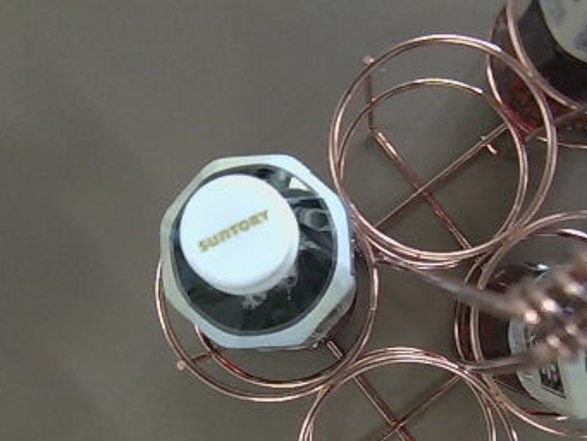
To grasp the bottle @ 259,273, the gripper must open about 6.2 centimeters.
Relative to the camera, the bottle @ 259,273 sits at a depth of 23.5 centimeters.
